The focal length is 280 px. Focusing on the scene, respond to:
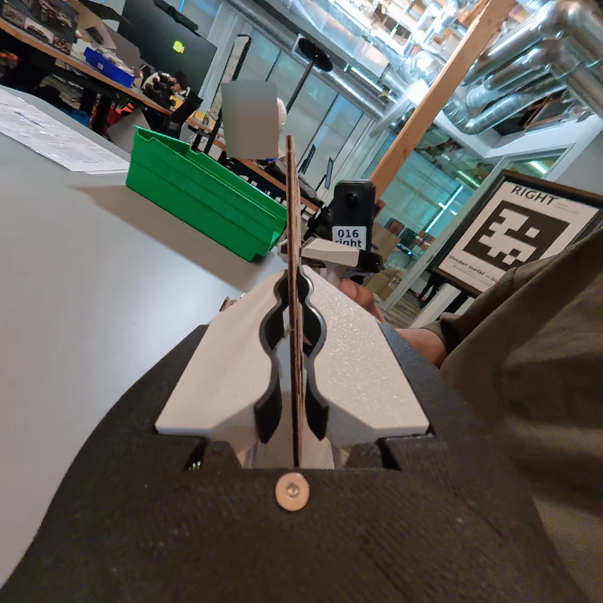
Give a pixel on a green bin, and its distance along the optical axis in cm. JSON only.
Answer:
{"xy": [197, 187], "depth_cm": 49.7}

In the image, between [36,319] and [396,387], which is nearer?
[396,387]

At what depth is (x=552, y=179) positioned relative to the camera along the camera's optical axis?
8.375 ft

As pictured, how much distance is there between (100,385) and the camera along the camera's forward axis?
193 mm

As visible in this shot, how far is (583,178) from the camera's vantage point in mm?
2478

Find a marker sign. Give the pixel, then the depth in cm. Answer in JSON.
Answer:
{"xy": [516, 238], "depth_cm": 69.3}

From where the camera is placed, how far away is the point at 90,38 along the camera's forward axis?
2184 mm

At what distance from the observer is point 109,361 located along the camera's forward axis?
212 millimetres

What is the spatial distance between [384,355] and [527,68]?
324.7cm

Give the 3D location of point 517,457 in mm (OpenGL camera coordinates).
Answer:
(181, -130, -242)

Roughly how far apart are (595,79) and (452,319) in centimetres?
290.4

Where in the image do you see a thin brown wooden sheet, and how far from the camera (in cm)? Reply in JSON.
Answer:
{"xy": [292, 216], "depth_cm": 12.8}

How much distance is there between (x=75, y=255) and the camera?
0.285 meters

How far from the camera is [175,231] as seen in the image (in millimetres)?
469

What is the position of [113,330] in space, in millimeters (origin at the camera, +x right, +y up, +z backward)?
(-158, -24, -237)

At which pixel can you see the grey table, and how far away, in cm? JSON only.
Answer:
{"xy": [50, 289], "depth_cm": 23.4}

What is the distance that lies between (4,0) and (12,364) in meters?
2.553

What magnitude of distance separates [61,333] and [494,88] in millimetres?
3633

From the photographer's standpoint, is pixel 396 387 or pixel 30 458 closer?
pixel 396 387

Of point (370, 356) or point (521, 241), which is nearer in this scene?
point (370, 356)

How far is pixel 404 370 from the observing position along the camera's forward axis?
0.261ft
